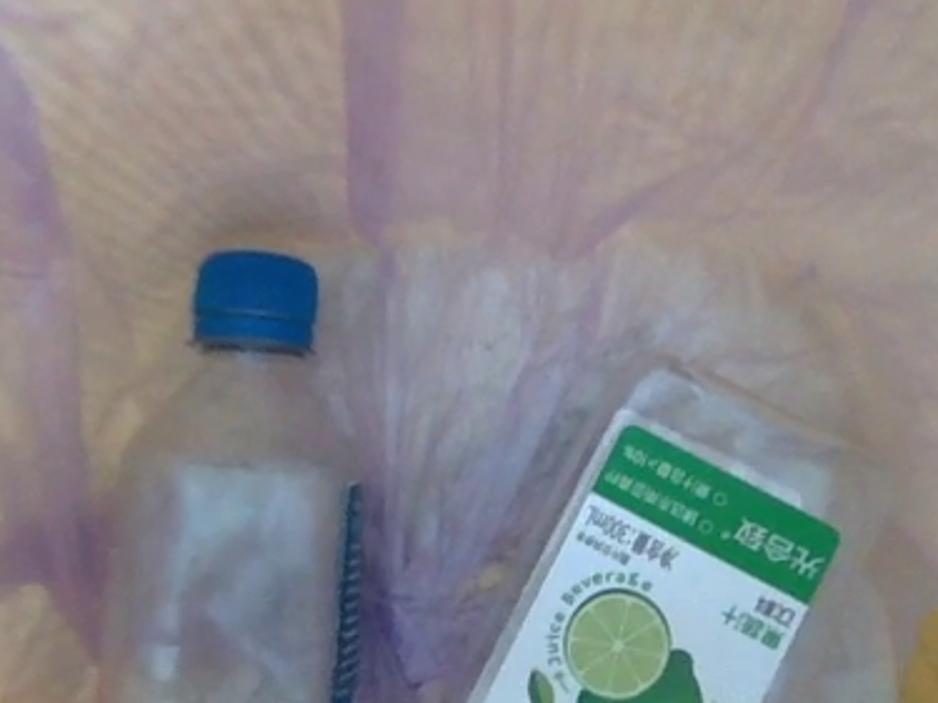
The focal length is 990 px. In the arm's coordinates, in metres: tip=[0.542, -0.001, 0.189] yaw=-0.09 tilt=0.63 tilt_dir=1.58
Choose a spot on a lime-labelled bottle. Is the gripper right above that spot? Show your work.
Lime-labelled bottle: pixel (664, 684)
Spot straight below the gripper: (492, 530)
Offset right in the picture ≈ 0.038 m
Offset up in the picture ≈ -0.030 m
Picture right, in the arm's axes = (cos(yaw), sin(yaw)) = (cos(-0.09), sin(-0.09)) = (0.996, -0.090)
Picture up, in the arm's axes = (-sin(yaw), cos(yaw)) = (0.090, 0.996)
Move = offset right × picture right + offset up × picture up = 0.038 × (0.996, -0.090) + (-0.030) × (0.090, 0.996) = (0.035, -0.033) m
New position = tip + move = (0.542, -0.001) + (0.035, -0.033) = (0.577, -0.034) m
Length of the move = √(0.035² + (-0.033)²) = 0.048 m
Lined up (within 0.02 m)? 0.048 ≥ 0.02, so no
